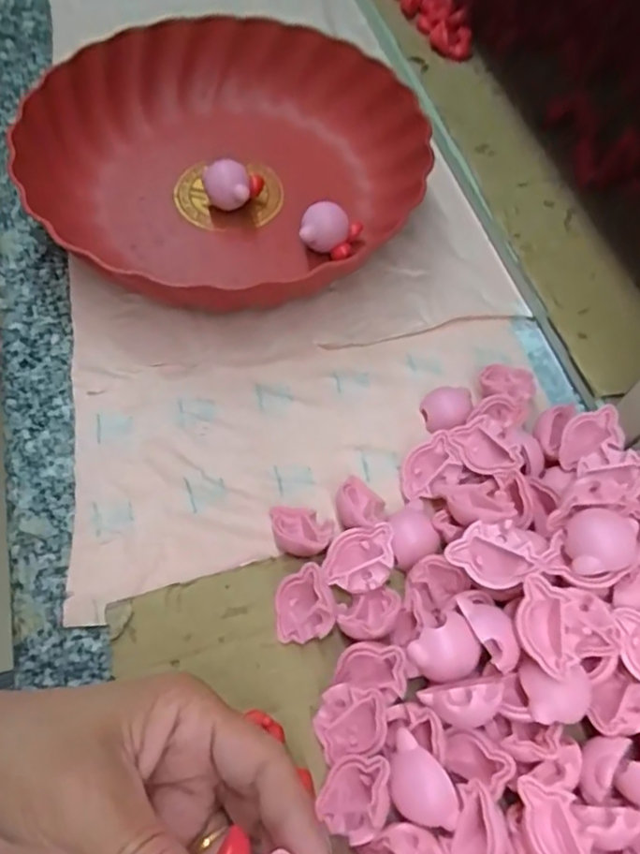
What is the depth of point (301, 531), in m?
0.296
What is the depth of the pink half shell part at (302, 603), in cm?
28.1
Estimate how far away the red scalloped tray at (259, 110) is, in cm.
41.1
